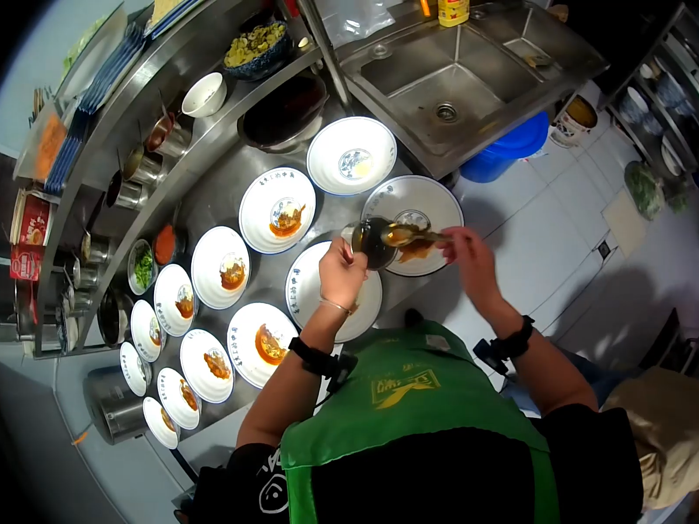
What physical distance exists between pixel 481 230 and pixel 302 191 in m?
1.06

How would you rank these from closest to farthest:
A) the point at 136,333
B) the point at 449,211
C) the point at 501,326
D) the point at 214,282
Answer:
the point at 501,326 < the point at 449,211 < the point at 214,282 < the point at 136,333

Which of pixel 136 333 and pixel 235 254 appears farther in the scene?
pixel 136 333

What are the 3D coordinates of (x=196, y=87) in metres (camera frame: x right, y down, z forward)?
(-0.357, -0.390, 0.437)

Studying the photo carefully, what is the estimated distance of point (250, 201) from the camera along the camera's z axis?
75.9 centimetres

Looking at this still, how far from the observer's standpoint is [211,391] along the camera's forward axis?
29.54 inches

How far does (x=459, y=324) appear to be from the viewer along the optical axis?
51.23 inches

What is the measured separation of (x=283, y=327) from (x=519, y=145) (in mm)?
1170

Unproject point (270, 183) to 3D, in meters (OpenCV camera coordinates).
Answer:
(-0.240, -0.234, 0.763)

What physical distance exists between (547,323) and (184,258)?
1731 millimetres

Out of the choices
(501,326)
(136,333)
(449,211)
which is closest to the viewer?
(501,326)

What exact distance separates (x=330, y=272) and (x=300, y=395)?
0.658 feet

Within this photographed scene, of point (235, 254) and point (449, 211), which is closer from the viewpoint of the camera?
point (449, 211)

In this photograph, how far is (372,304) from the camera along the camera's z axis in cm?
63.3

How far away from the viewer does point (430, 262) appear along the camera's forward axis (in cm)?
63.8

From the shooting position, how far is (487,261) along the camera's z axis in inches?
14.45

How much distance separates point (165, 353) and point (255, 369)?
0.51 m

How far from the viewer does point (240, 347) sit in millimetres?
736

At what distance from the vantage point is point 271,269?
80.8cm

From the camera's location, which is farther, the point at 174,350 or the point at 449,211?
the point at 174,350

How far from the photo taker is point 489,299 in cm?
35.9

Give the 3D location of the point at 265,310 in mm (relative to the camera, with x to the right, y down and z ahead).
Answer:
(-275, 157, 836)

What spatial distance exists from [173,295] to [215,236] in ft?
1.06
